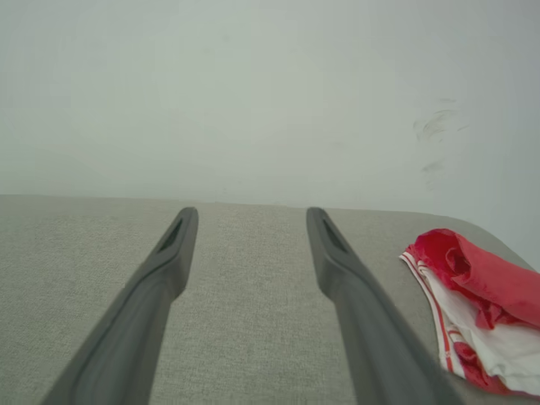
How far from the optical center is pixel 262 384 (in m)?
0.206

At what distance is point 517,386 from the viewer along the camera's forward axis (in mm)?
200

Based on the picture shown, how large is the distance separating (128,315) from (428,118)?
26.67 inches

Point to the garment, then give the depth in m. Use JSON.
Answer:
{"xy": [498, 315], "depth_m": 0.239}

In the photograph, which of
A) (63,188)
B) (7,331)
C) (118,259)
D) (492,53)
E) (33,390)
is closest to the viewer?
(33,390)

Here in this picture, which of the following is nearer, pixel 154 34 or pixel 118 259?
pixel 118 259

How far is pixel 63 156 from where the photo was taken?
0.685 meters

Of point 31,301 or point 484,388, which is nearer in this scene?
point 484,388

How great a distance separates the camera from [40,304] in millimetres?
256

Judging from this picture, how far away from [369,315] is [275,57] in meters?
0.594

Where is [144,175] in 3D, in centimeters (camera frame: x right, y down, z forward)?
(-32.8, -7.1, 69.1)

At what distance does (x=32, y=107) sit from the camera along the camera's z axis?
63.7 cm

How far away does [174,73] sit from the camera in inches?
23.07

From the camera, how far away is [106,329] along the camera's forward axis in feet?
0.193

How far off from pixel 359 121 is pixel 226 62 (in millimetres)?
312

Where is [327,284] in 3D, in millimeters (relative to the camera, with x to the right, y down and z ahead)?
(17, 25, 86)

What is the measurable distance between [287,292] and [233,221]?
167mm

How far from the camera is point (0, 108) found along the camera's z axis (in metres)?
0.644
